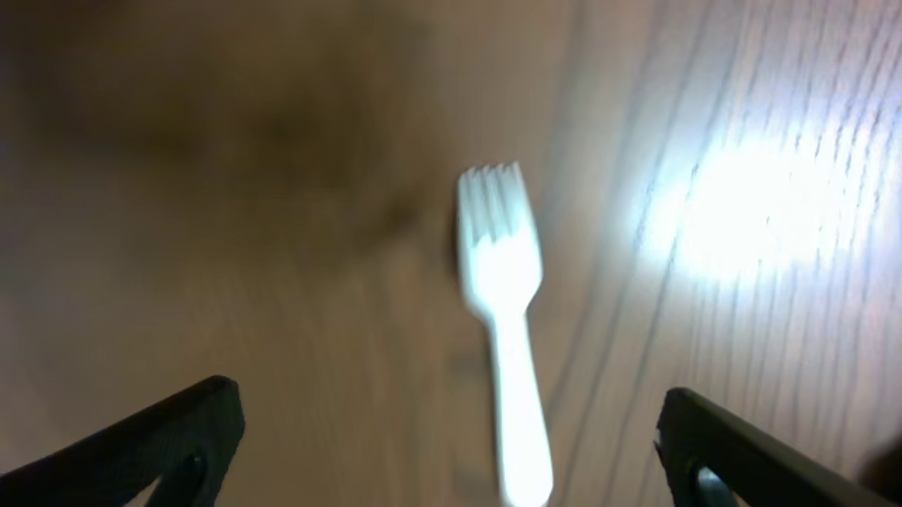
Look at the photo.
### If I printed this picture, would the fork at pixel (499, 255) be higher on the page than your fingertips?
yes

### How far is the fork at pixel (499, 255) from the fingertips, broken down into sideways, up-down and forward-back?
right 1.8 centimeters, up 0.2 centimeters and forward 7.7 centimeters

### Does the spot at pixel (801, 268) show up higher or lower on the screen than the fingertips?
higher

